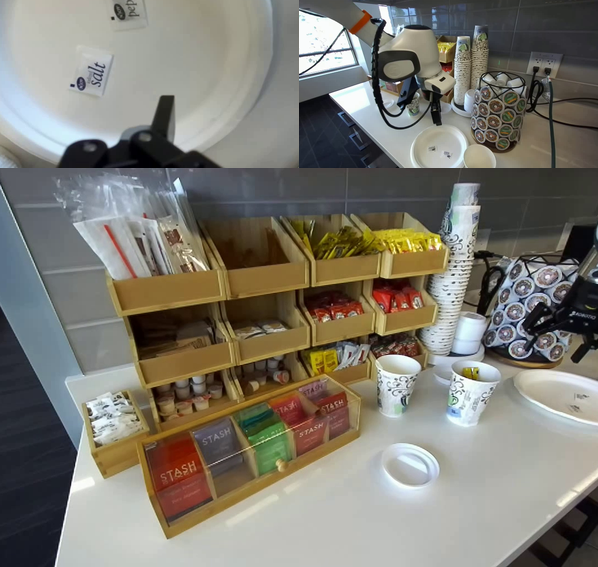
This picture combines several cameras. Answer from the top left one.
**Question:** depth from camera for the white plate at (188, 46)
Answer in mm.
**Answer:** 243 mm

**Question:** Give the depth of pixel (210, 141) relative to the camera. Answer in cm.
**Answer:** 26.8 cm

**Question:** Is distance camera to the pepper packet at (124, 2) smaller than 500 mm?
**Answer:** yes

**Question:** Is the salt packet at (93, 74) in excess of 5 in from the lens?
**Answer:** yes

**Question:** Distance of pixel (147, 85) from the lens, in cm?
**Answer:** 25.9 cm

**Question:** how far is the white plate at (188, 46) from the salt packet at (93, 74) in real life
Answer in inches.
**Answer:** 3.1 in

